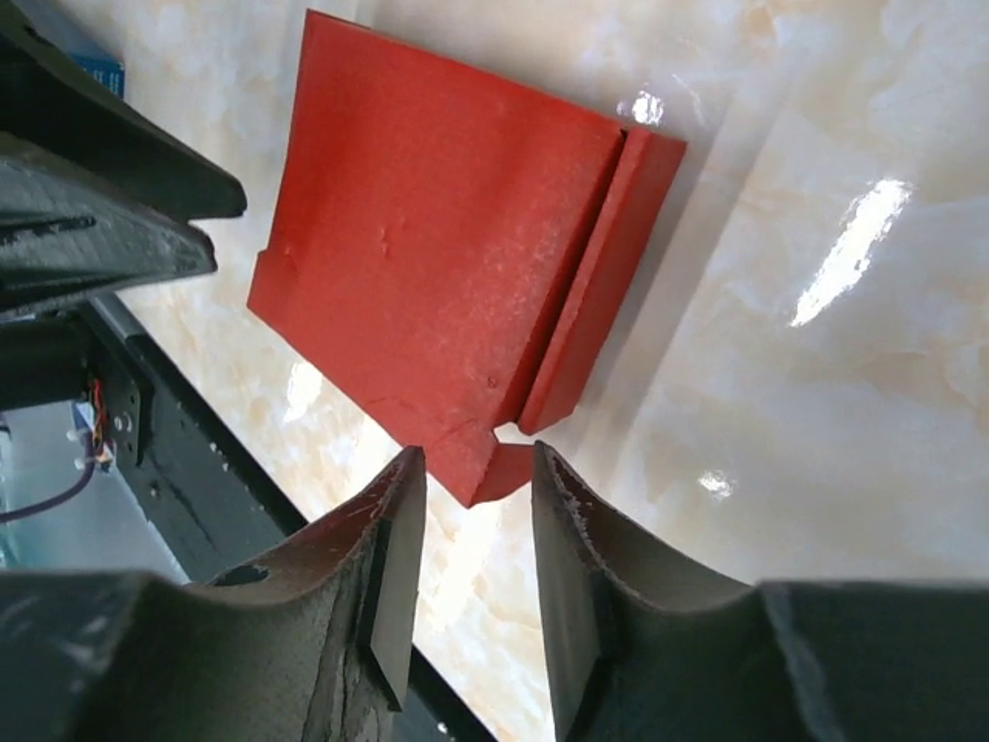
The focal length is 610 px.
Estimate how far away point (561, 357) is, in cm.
15.1
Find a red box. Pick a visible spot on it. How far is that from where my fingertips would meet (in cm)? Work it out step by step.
Where the fingertips would meet: at (479, 458), depth ≈ 14.9 cm
Red box: at (465, 215), depth ≈ 15.7 cm
Ahead = object depth − fingertip depth = 15.7 − 14.9 = 0.8 cm
Right of the fingertips ≈ -0.4 cm
Down from the fingertips ≈ -6.2 cm
Distance = √(ahead² + right² + down²) = √(0.8² + (-0.4)² + (-6.2)²) = 6.3 cm
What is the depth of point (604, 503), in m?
0.105
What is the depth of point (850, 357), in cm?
13.1
